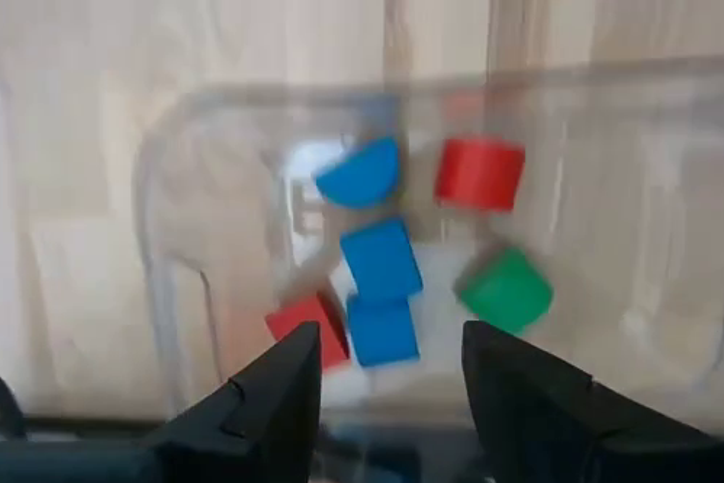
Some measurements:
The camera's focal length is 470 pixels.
With the green half-round block at 505,295 as the goal, is the required motion of the blue half-round block at 357,182 to the left or to the right in the image?
Right

The small red half-round block at 312,309 is fixed in place; which horizontal direction should the green half-round block at 505,295 be shifted to reach it?
Left

I need the cyan block at 376,247 at the green half-round block at 505,295. Do I move it left or right in the picture?
Right

